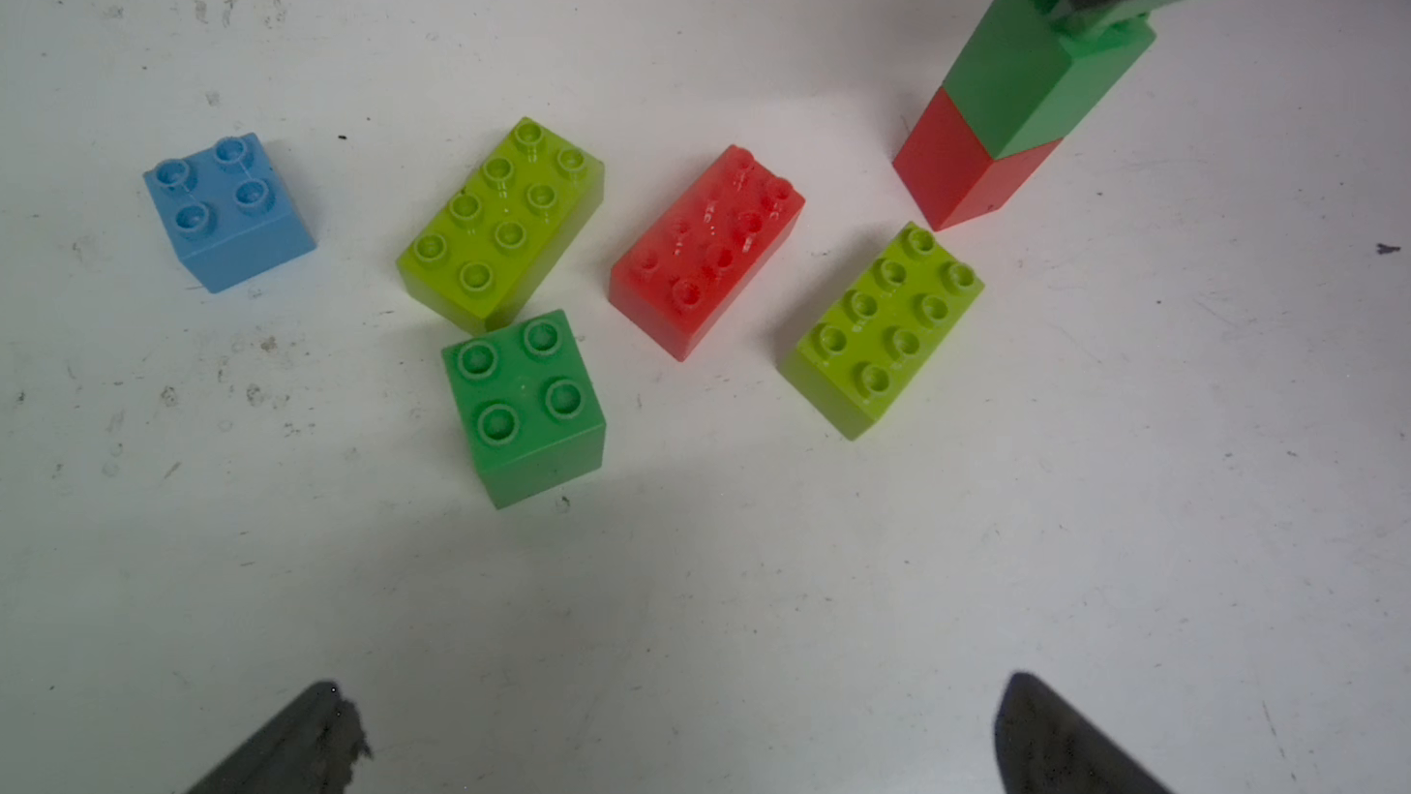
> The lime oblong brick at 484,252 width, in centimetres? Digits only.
3
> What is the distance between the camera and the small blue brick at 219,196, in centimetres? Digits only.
19
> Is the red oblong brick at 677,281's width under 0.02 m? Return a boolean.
False
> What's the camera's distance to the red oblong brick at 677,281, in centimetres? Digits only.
20
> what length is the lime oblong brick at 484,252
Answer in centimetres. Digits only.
7
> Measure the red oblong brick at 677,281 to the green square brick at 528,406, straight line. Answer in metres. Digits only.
0.06
